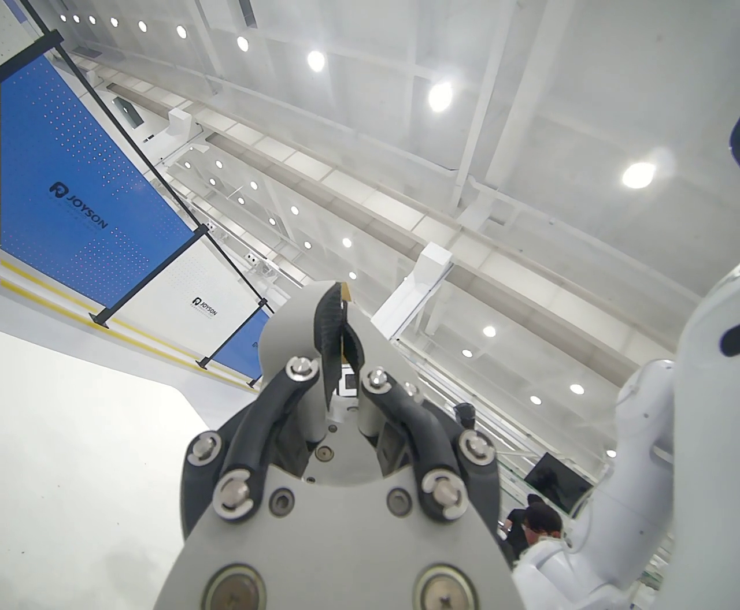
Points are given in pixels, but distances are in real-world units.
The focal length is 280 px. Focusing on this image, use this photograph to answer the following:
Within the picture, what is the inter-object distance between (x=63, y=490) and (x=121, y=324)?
105.82 inches

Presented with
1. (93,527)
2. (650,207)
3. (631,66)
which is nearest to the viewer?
(93,527)

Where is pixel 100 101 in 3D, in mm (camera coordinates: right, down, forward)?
(-1431, -1187, 1438)

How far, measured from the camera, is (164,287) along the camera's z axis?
244.8cm

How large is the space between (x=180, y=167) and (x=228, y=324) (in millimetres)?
8821

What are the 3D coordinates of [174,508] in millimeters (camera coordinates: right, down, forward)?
(-240, 272, 357)

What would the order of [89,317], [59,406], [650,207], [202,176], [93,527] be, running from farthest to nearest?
[202,176] > [650,207] > [89,317] > [59,406] > [93,527]

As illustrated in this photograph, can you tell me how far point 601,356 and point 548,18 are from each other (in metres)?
6.89

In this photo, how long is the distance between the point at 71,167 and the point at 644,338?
367.62 inches

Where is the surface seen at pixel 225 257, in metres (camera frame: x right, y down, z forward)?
(-1.269, -0.513, 2.785)

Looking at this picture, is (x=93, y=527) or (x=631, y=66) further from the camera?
(x=631, y=66)

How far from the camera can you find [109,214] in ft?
5.85

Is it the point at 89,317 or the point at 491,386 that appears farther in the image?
the point at 491,386

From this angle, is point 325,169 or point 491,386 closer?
point 325,169

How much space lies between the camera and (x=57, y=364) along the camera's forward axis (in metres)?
0.39

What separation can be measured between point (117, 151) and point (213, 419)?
2.11m

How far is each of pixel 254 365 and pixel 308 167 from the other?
18.839 feet

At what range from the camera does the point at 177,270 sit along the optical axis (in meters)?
2.46

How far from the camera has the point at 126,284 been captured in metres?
2.15

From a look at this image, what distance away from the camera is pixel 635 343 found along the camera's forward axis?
5695 millimetres

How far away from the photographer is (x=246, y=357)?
412.7cm

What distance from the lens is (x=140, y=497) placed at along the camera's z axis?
32.8cm

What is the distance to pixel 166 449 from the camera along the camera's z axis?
0.45 meters
